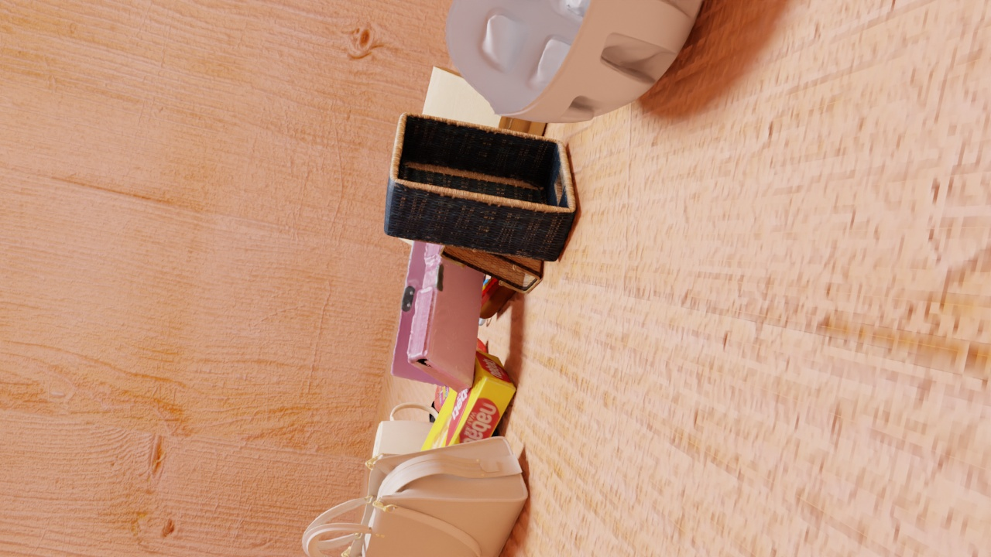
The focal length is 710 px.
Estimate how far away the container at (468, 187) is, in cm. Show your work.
Edge pixels: (389, 175), (577, 207)
True size ≈ 20.3 cm
Apparent size = √((577 - 389)² + (207 - 175)²) = 191 px
Depth = focal length · true size / apparent size = 710 · 20.3 / 191 = 75.5 cm
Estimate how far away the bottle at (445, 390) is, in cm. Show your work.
Edge pixels: (483, 341), (431, 407)
True size ≈ 12.2 cm
Apparent size = √((483 - 431)² + (407 - 341)²) = 84 px
Depth = focal length · true size / apparent size = 710 · 12.2 / 84 = 103.1 cm
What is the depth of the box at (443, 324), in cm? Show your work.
Edge pixels: (441, 245), (419, 381)
True size ≈ 16.9 cm
Apparent size = √((441 - 419)² + (381 - 245)²) = 138 px
Depth = focal length · true size / apparent size = 710 · 16.9 / 138 = 86.9 cm
